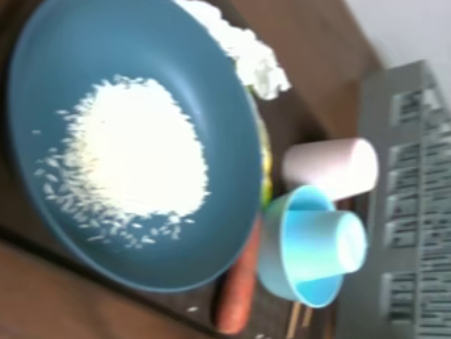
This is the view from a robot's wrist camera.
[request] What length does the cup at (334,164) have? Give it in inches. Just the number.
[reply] 4.0
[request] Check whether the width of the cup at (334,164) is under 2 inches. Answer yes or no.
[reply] No
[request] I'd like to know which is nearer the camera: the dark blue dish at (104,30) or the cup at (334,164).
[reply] dark blue dish
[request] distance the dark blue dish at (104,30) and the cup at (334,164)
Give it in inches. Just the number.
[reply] 9.8
